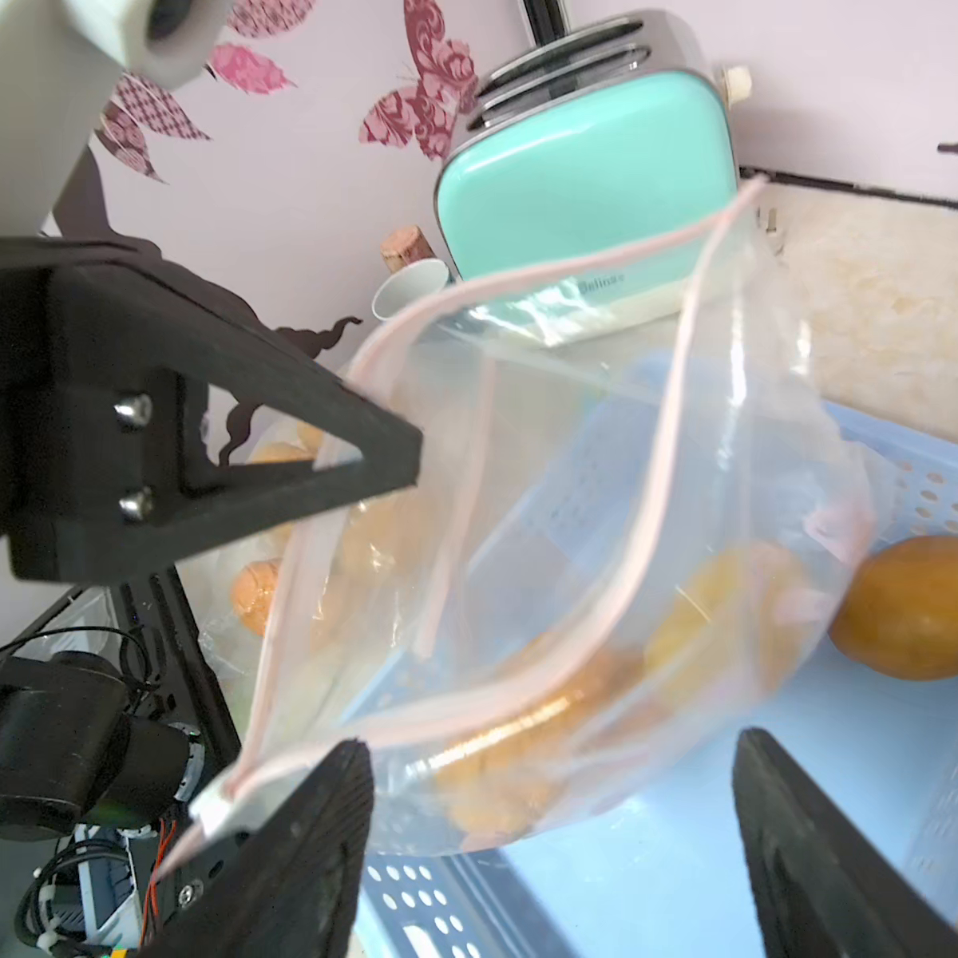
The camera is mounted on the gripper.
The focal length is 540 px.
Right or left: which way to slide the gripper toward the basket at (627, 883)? Hmm, right.
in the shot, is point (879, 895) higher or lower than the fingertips In the shot, point (879, 895) appears lower than the fingertips.
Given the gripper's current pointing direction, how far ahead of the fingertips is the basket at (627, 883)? 3.9 in along the approach axis.
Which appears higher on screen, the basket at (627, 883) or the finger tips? The finger tips are higher in the camera image.
